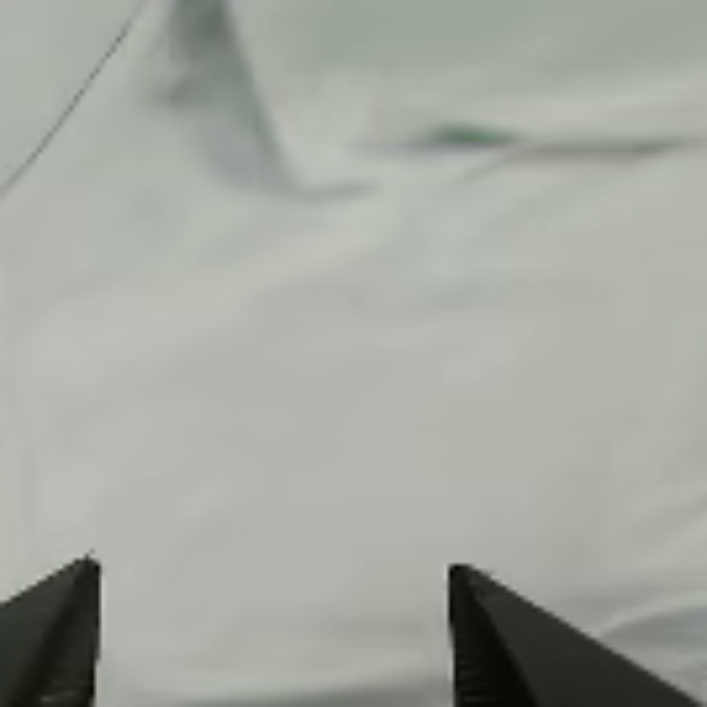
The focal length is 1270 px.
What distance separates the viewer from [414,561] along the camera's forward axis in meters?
0.33

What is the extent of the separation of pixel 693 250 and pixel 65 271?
0.459ft

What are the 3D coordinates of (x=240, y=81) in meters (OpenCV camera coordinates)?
(-0.019, -0.045, 0.211)

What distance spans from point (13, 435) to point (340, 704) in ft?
0.51

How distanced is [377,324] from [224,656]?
111mm

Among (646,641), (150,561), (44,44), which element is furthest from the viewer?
(646,641)

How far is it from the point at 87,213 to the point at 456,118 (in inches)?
2.71

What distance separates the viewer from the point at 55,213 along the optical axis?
215 millimetres

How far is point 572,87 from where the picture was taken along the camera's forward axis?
9.40 inches

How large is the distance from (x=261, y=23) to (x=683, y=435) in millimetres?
179

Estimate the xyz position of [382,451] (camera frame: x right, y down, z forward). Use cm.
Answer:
(0.7, 2.2, 29.1)

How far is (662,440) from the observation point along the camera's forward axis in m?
0.33

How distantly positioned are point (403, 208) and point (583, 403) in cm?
8.8

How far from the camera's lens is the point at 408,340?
0.885 ft

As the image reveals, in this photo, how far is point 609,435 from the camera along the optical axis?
0.32 m

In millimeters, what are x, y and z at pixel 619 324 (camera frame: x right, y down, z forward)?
(61, -7, 293)

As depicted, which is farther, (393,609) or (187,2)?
(393,609)

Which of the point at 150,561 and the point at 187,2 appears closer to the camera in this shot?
the point at 187,2

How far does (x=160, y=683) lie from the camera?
32.1cm

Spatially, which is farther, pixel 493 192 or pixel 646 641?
pixel 646 641

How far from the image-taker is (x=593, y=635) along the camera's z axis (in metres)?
0.39

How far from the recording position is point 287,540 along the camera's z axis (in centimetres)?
30.1

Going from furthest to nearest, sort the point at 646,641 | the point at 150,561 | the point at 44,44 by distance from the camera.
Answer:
the point at 646,641
the point at 150,561
the point at 44,44
